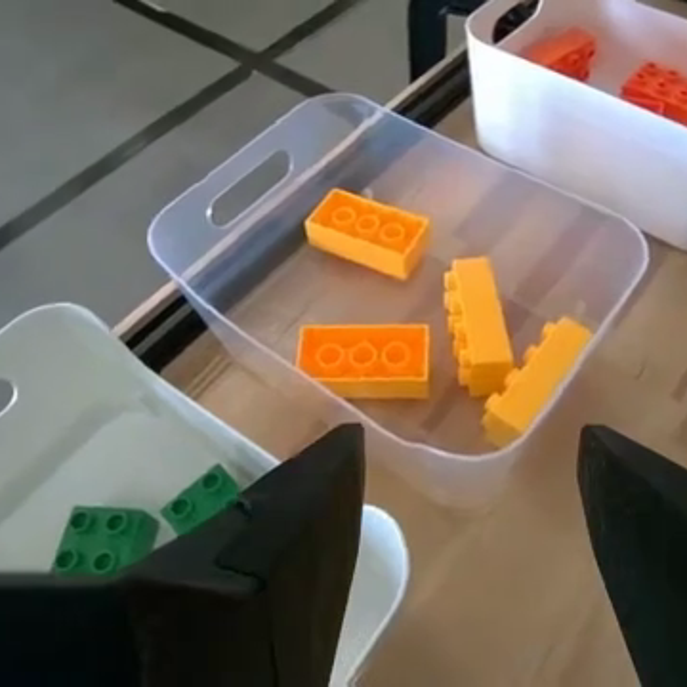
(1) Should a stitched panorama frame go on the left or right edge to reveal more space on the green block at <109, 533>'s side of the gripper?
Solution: left
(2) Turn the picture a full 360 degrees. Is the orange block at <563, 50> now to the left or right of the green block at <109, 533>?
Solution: right
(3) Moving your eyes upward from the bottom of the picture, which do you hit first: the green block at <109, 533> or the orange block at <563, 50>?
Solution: the green block
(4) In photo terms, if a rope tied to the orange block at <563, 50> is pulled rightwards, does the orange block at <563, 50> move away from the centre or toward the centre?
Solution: away from the centre
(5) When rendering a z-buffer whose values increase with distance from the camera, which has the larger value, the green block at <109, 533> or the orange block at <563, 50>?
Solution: the orange block
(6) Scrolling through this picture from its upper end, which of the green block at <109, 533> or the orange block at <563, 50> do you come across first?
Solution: the orange block
